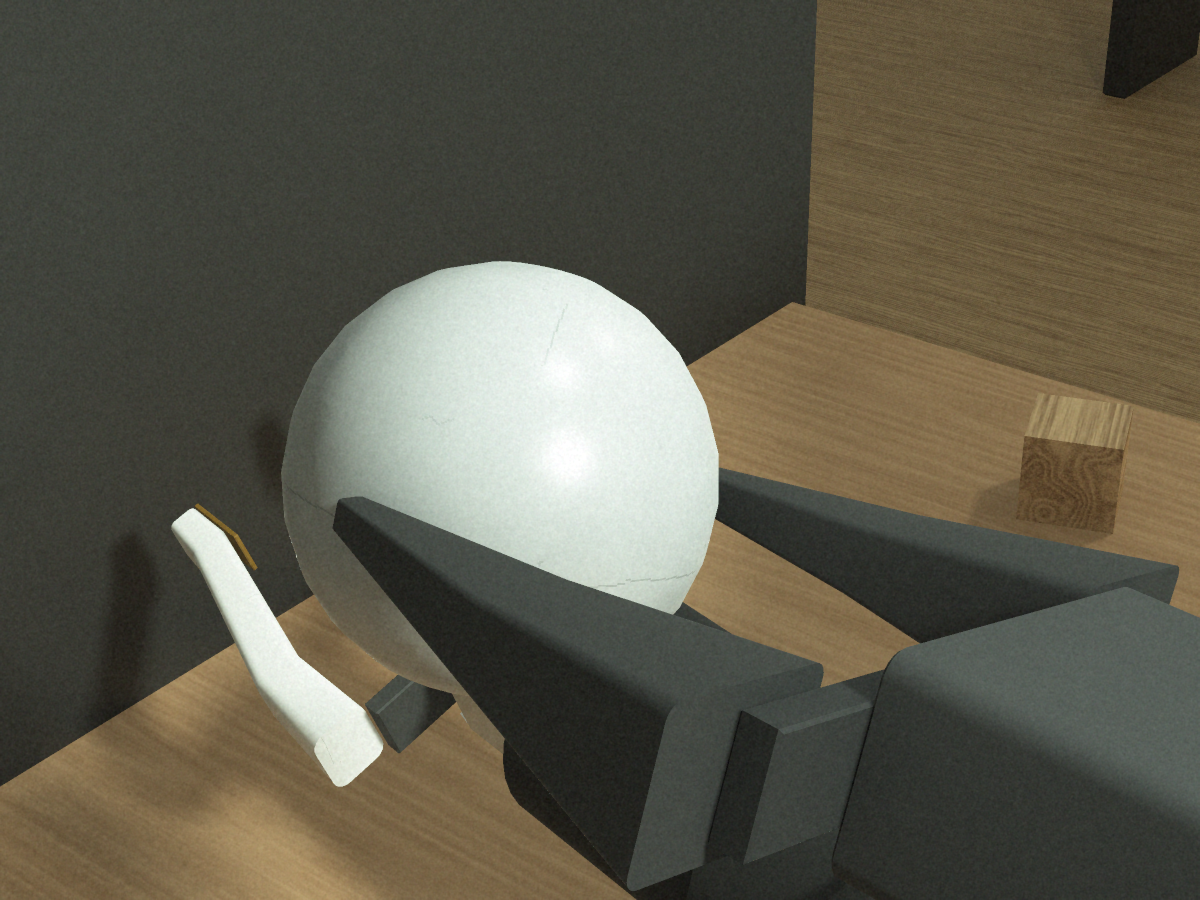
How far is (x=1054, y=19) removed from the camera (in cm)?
367.9

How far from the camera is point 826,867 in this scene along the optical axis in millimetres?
435

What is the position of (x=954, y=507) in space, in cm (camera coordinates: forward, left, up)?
(80.0, -14.2, -2.3)

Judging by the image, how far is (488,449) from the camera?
27.5cm

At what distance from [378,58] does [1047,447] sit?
294 millimetres

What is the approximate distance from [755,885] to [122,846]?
261 mm

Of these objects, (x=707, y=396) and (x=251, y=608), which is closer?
(x=251, y=608)

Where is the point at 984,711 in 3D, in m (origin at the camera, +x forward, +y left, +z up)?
(0.220, -0.042, -0.029)

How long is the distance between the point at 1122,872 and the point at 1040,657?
0.033m

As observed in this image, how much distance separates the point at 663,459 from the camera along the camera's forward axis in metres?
0.285

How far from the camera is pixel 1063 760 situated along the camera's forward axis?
214 millimetres

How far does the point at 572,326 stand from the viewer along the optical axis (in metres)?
0.285

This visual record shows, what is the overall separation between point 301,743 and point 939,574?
29.5cm

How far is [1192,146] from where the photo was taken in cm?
309.8

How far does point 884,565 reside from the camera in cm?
30.3

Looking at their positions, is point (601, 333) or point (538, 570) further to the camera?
point (601, 333)

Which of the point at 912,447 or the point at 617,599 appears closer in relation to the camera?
the point at 617,599
